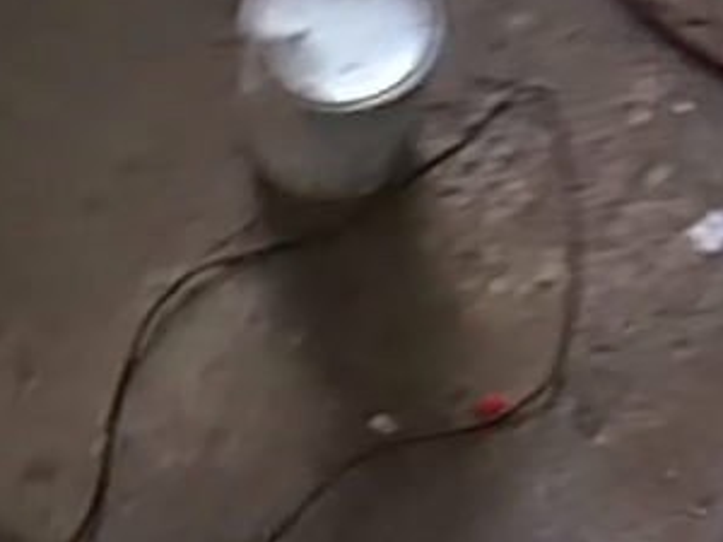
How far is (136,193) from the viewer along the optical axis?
1.515 meters

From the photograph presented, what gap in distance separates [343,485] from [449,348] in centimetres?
16.6

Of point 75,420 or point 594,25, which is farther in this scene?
point 594,25

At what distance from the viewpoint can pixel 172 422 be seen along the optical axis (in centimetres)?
140.0

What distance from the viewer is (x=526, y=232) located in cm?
148.5

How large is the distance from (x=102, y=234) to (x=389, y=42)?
360 millimetres

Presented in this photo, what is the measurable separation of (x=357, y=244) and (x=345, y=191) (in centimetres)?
5.3

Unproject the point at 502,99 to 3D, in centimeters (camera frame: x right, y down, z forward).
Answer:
(13.8, -16.8, 150.0)

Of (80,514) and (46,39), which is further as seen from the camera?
(46,39)

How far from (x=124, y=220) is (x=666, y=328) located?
0.543 meters

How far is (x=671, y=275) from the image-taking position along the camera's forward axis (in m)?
1.480

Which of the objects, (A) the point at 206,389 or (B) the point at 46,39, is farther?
(B) the point at 46,39

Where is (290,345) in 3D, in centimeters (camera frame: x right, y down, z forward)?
(-6.8, 7.1, 142.4)

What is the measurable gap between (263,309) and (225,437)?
0.131 m

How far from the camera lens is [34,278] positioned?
1449 millimetres

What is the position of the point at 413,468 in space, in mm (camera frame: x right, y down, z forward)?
(49, 186, 1403)

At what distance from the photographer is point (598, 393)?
1.434 m

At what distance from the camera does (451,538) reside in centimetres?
138.3

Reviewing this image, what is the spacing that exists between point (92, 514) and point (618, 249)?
0.571 meters

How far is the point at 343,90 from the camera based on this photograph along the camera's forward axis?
1.316 m

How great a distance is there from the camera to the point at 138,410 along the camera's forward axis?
1.408 metres
